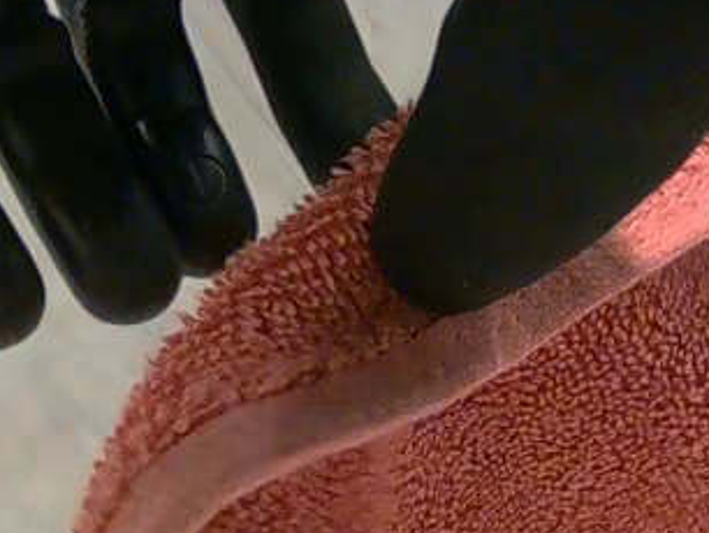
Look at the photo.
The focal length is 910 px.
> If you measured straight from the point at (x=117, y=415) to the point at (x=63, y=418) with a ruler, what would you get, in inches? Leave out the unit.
1.6
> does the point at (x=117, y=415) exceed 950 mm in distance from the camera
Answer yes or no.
No
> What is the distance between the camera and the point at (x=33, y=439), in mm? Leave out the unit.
653
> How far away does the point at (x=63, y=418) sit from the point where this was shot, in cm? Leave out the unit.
66.1
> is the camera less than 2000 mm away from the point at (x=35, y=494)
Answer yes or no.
Yes
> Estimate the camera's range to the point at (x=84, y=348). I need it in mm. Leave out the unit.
669
